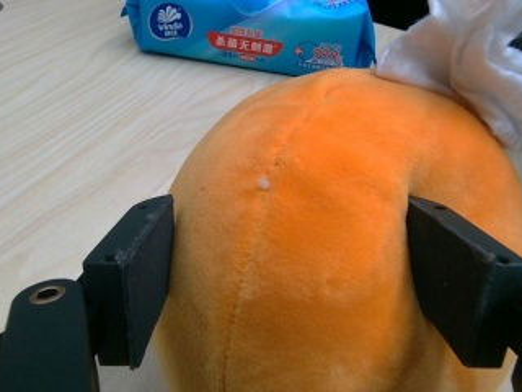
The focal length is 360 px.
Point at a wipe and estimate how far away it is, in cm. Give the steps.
Position in the image: (291, 36)
Edge pixels: (134, 37), (374, 37)
Apparent span = 374 - 134 = 240 px
Actual span ~ 19.8 cm
Distance from the camera = focal length * actual span / apparent span = 360 * 19.8 / 240 = 29.7 cm
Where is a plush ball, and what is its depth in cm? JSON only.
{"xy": [291, 316], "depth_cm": 7.0}
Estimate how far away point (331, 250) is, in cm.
7.4
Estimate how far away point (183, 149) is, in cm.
22.8
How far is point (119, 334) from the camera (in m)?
0.07
